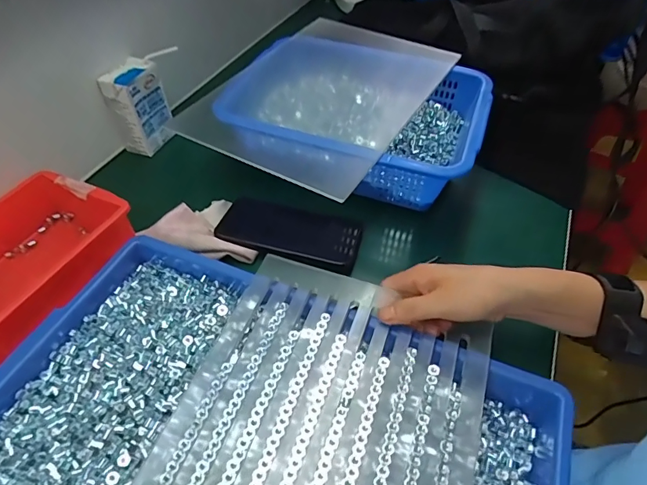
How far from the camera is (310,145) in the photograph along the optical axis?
18.47 inches

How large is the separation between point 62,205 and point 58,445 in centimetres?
28.2

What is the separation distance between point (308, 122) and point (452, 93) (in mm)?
210

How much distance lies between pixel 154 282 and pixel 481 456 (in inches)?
13.01

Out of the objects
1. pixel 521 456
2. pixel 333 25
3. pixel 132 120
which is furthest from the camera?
pixel 333 25

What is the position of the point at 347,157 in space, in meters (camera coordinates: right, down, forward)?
(0.026, -0.090, 0.459)

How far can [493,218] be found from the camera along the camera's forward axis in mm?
571

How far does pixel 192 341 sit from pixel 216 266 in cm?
7.3

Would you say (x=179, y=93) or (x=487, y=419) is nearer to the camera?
(x=487, y=419)

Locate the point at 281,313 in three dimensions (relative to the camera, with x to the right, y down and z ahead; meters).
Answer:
(-0.036, 0.061, 0.373)

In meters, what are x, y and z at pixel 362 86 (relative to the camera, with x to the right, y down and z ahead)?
(0.052, -0.207, 0.574)

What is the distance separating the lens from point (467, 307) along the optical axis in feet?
1.159

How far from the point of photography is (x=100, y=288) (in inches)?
16.21

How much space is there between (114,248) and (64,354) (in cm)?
11.3

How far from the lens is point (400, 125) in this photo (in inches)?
22.11

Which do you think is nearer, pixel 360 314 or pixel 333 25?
pixel 360 314

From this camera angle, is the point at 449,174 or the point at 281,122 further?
the point at 281,122

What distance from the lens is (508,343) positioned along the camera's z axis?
0.414 metres

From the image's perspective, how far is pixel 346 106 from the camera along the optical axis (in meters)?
0.553

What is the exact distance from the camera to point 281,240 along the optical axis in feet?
1.875

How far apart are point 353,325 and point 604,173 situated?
51.72 inches

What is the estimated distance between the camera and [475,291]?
352 mm

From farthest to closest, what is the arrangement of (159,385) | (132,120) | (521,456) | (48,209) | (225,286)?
(132,120), (48,209), (225,286), (159,385), (521,456)
